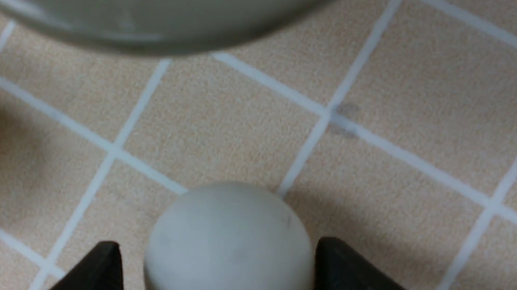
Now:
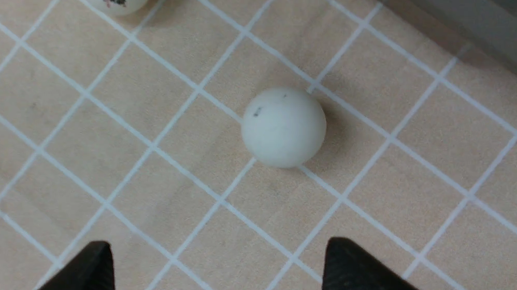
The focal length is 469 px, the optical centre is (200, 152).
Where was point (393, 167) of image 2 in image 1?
[123, 201]
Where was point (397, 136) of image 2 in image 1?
[124, 147]
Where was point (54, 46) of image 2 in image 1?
out of view
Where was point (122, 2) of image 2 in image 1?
out of view
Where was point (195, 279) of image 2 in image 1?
out of view
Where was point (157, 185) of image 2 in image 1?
out of view
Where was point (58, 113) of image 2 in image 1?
out of view
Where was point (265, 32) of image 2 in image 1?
out of view
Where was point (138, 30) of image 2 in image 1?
out of view
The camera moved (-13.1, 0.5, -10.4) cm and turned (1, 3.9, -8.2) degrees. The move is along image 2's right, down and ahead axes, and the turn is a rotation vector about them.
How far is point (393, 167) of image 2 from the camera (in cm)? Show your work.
Same point in image 1: (123, 201)
Lens distortion: small
Without the rotation = (123, 201) rotated by (-1, -3.9, 8.2) degrees = (83, 196)
Shift in x = 83 − 393 = -310 px
Pixels from centre = 83 − 200 = -117 px
Depth = (focal length × move right − pixels from centre × move ahead) ÷ shift = (469 × (-13.1) − (-117) × (-10.4)) ÷ (-310) = (-6143.9 − 1216.8) ÷ (-310) = -7360.7 ÷ (-310) = 23.7 cm
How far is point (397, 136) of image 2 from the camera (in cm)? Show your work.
Same point in image 1: (124, 147)
Lens distortion: small
Without the rotation = (124, 147) rotated by (-1, -3.9, 8.2) degrees = (92, 142)
Shift in x = 92 − 397 = -305 px
Pixels from centre = 92 − 200 = -108 px
Depth = (focal length × move right − pixels from centre × move ahead) ÷ shift = (469 × (-13.1) − (-108) × (-10.4)) ÷ (-305) = (-6143.9 − 1123.2) ÷ (-305) = -7267.1 ÷ (-305) = 23.8 cm
